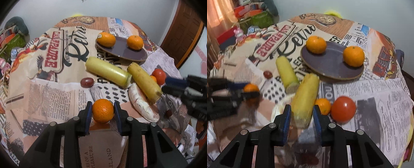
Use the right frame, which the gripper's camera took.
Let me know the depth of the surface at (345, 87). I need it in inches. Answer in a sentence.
From the viewpoint of this photo, the surface at (345, 87) is 8.4 in away.
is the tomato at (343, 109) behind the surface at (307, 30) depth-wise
no
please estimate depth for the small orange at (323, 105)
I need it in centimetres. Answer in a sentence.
Measured from the camera, the small orange at (323, 105) is 15.8 cm away.
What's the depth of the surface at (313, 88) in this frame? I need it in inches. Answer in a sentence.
Relative to the camera, the surface at (313, 88) sits at a depth of 6.7 in.
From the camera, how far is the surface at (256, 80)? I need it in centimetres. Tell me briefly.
The surface at (256, 80) is at a depth of 22.3 cm.
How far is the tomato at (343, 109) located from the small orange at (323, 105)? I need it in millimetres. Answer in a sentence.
The small orange at (323, 105) lies at a distance from the tomato at (343, 109) of about 35 mm.
